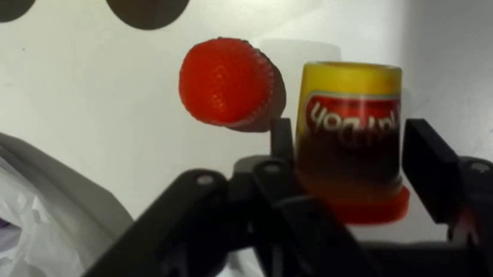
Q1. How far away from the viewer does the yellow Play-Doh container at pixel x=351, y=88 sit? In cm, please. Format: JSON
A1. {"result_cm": 14.8}

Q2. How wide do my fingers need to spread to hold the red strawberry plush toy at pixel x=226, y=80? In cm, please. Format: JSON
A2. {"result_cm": 4.3}

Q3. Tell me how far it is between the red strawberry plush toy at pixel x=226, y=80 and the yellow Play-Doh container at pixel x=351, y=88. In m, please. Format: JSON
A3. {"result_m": 0.061}

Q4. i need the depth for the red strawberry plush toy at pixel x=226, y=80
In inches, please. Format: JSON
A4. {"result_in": 7.4}

